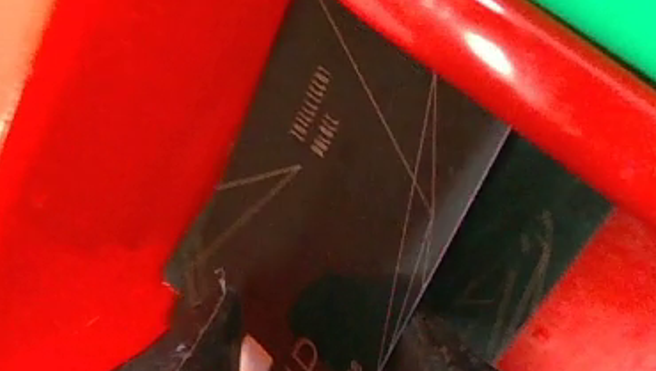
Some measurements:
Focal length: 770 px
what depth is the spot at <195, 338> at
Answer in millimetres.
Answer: around 118 millimetres
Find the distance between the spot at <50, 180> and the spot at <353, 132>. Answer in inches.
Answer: around 2.2 inches
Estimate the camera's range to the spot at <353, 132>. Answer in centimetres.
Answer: around 14.5 centimetres
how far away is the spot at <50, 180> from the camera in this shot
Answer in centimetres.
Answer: around 11.3 centimetres
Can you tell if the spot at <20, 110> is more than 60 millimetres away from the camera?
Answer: yes
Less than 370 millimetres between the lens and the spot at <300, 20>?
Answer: yes
